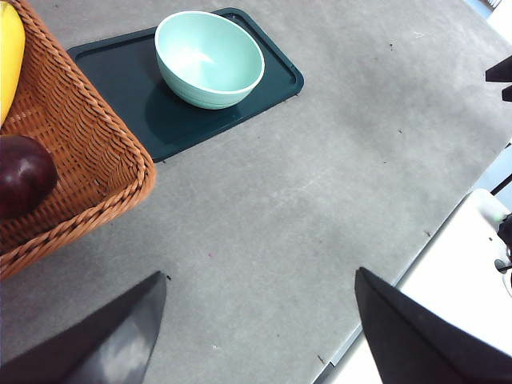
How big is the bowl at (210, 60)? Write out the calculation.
Real size ≈ 12.1 cm
Opposite edges: (166, 18), (245, 96)
Size in the image = √((245 - 166)² + (96 - 18)²) = 111 px
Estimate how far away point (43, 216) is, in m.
0.307
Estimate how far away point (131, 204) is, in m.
0.286
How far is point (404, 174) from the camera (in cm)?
49.5
